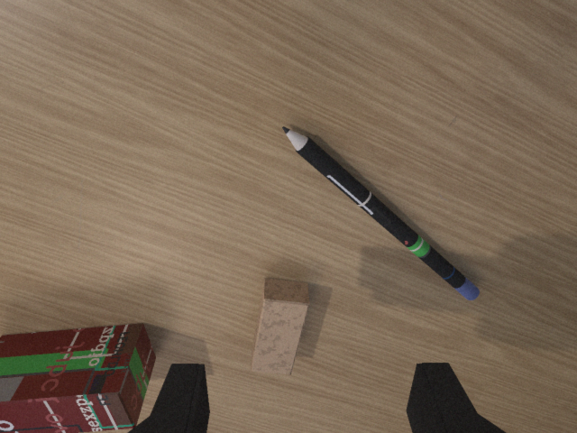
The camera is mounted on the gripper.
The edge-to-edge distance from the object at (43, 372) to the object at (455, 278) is 12.9 centimetres.
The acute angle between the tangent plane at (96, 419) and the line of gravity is 90 deg.
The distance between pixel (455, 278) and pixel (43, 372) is 20.7 centimetres.
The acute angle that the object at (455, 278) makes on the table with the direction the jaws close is 42 deg.
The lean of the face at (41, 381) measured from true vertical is 0 deg.
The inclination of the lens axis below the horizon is 58 deg.
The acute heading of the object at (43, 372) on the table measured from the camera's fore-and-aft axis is 87 deg.
